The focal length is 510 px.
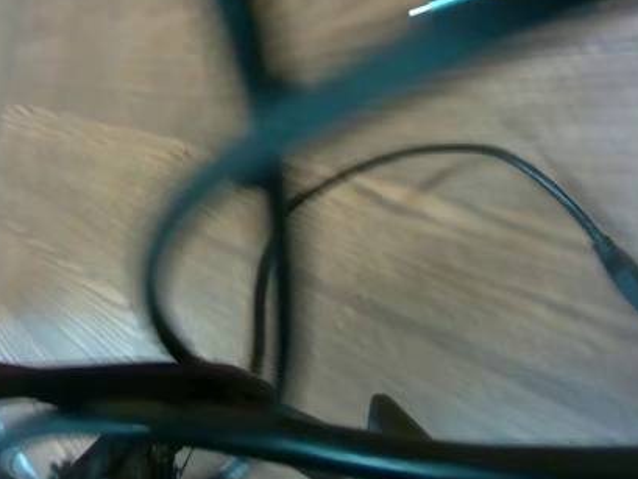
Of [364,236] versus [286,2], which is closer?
[364,236]

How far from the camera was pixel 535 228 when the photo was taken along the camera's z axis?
10.37 inches

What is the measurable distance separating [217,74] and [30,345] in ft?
1.45

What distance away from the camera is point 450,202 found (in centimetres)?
29.1

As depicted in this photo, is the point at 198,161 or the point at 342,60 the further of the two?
the point at 198,161

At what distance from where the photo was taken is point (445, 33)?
0.986 ft

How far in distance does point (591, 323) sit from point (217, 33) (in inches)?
14.10

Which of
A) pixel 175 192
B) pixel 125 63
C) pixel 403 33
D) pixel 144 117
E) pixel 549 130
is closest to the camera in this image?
pixel 549 130

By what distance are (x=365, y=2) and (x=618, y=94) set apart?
0.552 ft

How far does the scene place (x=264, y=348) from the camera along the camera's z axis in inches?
14.58

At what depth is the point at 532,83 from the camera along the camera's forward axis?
0.27 metres

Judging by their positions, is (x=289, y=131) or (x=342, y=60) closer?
(x=342, y=60)

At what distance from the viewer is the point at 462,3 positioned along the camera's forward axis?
0.968ft

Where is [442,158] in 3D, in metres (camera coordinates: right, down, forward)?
(0.070, -0.047, 0.297)

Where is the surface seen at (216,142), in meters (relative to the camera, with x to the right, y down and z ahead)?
(-0.088, -0.082, 0.422)

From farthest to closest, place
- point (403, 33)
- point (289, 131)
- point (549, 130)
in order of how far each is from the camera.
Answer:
point (289, 131), point (403, 33), point (549, 130)

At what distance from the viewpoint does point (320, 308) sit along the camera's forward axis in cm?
34.2

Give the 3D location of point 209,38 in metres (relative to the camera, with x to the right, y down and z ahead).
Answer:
(-0.097, -0.178, 0.437)

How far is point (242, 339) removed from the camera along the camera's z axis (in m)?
0.39

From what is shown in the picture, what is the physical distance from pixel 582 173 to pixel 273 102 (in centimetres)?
22.0

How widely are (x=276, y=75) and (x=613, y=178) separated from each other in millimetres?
239

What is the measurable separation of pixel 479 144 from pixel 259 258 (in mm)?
177

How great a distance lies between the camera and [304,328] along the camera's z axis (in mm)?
349
